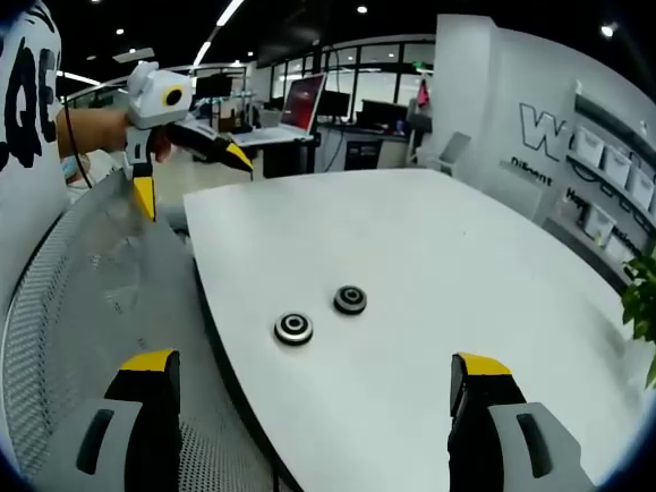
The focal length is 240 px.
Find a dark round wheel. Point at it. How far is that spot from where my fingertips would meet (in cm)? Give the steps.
Where the fingertips would meet: pixel (323, 346), depth ~ 12.5 cm
Dark round wheel: pixel (295, 328), depth ~ 25.2 cm
Ahead = object depth - fingertip depth = 25.2 - 12.5 = 12.7 cm
Right of the fingertips ~ -2.7 cm
Down from the fingertips ~ 4.0 cm
Straight-line distance = sqrt(ahead**2 + right**2 + down**2) = sqrt(12.7**2 + (-2.7)**2 + 4.0**2) = 13.6 cm
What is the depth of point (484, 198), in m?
0.862
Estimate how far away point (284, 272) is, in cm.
35.8
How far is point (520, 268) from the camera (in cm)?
42.8
